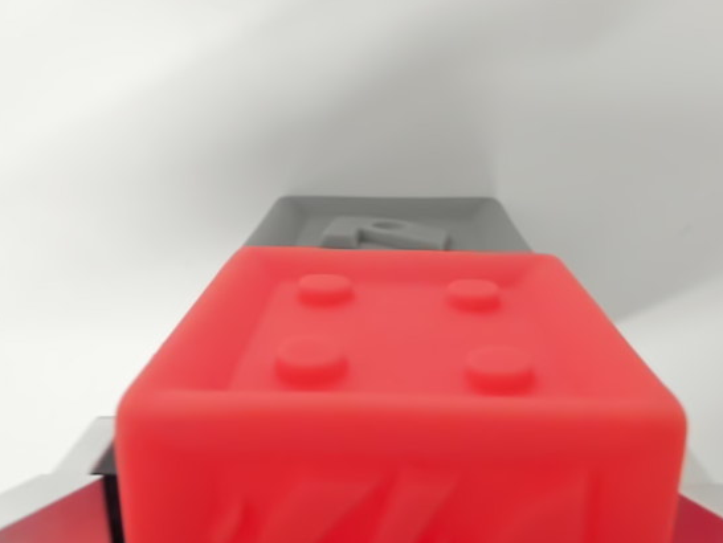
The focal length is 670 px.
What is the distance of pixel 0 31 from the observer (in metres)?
0.16

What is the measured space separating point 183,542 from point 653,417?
0.05 m

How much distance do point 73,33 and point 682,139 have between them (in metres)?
0.14

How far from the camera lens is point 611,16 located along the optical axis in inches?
5.86

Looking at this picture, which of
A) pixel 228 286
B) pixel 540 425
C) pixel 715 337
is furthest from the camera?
pixel 715 337

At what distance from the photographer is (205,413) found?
0.06 metres

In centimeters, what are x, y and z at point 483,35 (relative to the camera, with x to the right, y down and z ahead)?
(2.8, -5.4, 15.2)

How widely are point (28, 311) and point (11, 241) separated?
19 millimetres

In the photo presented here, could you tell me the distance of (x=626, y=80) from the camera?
0.15 m

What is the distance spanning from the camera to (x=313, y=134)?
16.1cm

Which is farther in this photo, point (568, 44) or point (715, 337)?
point (715, 337)

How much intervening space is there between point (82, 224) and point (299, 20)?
0.07 meters

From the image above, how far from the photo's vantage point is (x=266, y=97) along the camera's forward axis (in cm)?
15.9

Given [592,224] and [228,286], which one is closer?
[228,286]

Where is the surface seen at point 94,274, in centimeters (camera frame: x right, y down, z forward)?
(-6.8, 0.1, 17.5)

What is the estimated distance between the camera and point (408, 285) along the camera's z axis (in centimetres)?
9.4

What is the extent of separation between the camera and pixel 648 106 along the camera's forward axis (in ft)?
0.51

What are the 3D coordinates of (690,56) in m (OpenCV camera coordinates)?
(0.075, -0.049, 0.150)

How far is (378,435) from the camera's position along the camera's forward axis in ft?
0.21

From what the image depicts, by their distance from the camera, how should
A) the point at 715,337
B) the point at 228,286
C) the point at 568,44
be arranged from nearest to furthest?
the point at 228,286, the point at 568,44, the point at 715,337

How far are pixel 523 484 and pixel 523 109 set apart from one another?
111mm

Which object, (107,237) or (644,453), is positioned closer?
(644,453)
